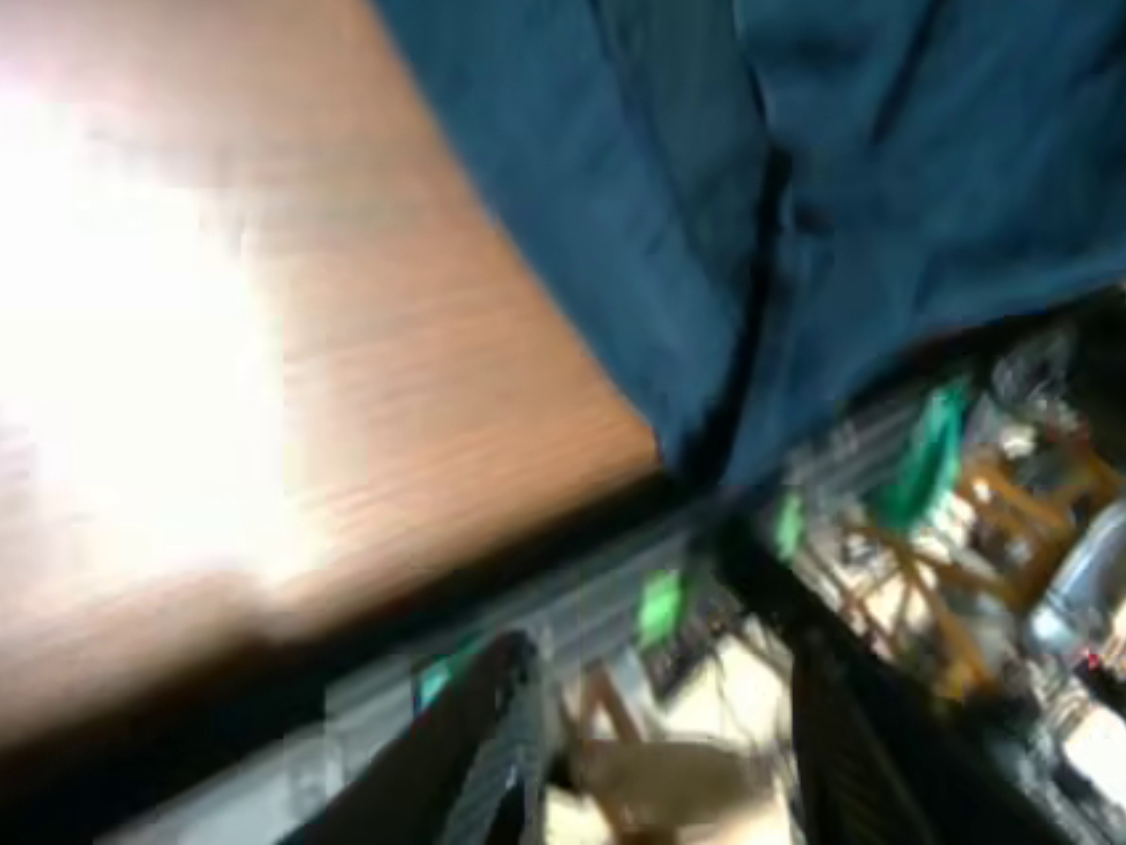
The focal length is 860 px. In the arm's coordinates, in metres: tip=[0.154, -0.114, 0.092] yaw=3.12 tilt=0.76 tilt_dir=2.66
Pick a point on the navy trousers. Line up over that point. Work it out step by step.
Navy trousers: at (931, 104)
Spot straight below the gripper: (277, 240)
Error right in the picture ≈ 0.197 m
Error up in the picture ≈ -0.036 m, ignoring height (the point only appears above the landing spot because of the viewpoint)
Picture right, in the arm's axes = (cos(yaw), sin(yaw)) = (cos(3.12), sin(3.12)) = (-1.000, 0.022)
Picture up, in the arm's axes = (-sin(yaw), cos(yaw)) = (-0.022, -1.000)
Move = error right × picture right + error up × picture up = 0.197 × (-1.000, 0.022) + (-0.036) × (-0.022, -1.000) = (-0.196, 0.040) m
New position = tip + move = (0.154, -0.114) + (-0.196, 0.040) = (-0.042, -0.074) m
Distance to move = √((-0.196)² + 0.040²) = 0.200 m
Lined up to begin with (within 0.02 m)? 0.200 ≥ 0.02, so no
